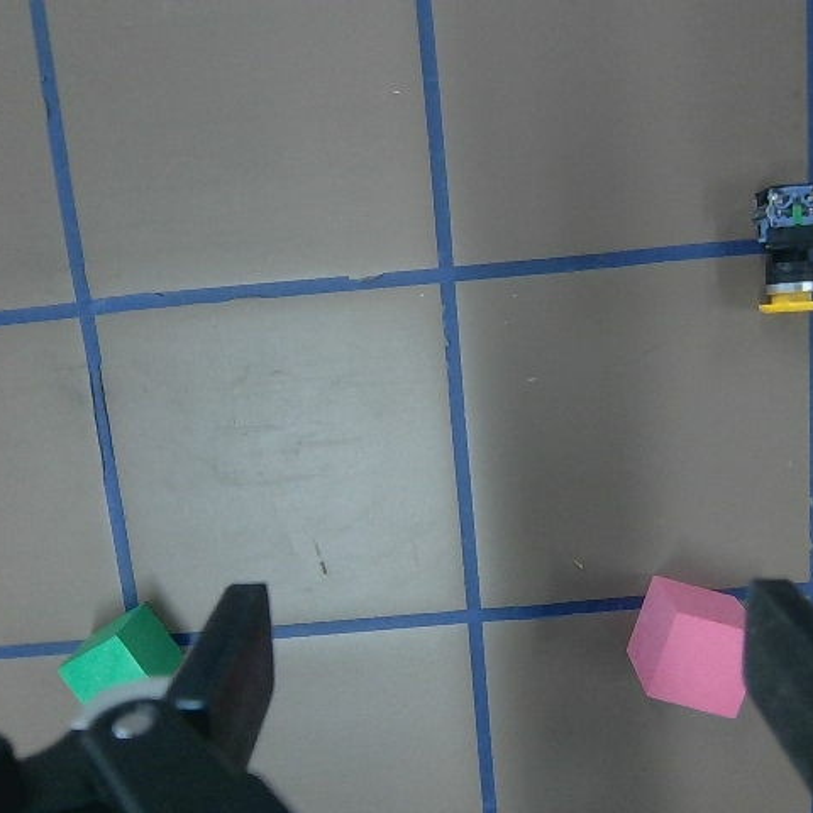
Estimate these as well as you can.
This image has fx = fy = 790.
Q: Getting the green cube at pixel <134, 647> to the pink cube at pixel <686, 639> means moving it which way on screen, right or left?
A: right
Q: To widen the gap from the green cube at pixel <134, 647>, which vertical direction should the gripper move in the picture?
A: up
